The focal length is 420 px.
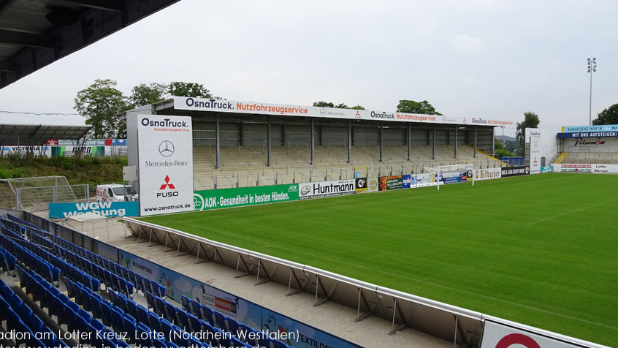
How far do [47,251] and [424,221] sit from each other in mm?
16281

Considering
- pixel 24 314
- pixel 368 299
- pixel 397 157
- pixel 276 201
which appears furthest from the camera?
pixel 397 157

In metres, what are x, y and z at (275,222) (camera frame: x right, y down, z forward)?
(-1.77, 2.52, 22.01)

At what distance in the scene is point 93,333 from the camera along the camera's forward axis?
6.21 meters

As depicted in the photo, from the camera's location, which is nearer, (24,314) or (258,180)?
(24,314)

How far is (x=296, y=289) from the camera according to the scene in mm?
11872

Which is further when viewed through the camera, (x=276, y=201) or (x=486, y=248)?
(x=276, y=201)

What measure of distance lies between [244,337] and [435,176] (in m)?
38.1

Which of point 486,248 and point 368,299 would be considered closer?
point 368,299

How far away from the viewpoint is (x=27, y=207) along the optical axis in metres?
25.6

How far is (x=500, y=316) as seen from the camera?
9.68 meters

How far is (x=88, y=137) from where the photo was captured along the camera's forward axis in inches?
2226

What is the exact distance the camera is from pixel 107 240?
61.7 ft

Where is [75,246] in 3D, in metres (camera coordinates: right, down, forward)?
(-7.41, 2.28, 13.47)

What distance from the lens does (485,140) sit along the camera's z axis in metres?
66.1

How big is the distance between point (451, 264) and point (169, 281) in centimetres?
881

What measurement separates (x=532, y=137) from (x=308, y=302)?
184ft

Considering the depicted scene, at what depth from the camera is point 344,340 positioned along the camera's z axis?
257 inches

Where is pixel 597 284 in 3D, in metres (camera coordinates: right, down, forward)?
(7.95, 3.04, 11.62)

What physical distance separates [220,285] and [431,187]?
30.8 meters

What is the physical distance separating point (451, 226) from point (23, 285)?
55.7ft

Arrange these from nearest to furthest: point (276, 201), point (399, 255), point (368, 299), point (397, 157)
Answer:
point (368, 299), point (399, 255), point (276, 201), point (397, 157)

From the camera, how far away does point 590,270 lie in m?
13.0
